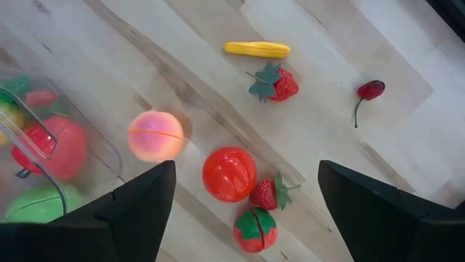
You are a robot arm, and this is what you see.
<question>camera frame (x right, y down, z forward): where is the cherry relative to the fingertip point, in cm?</question>
<answer>(12.9, -5.8, 12.6)</answer>
